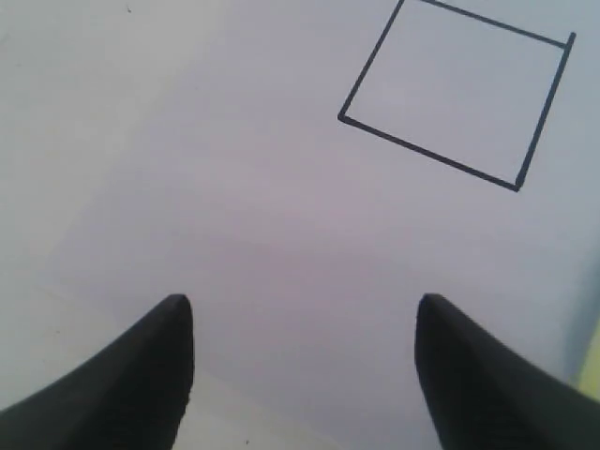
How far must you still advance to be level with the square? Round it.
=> 0.15 m
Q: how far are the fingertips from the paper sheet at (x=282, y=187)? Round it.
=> 0.12 m
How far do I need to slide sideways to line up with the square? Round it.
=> 0.08 m right
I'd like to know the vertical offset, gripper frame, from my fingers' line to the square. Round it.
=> 0.04 m up
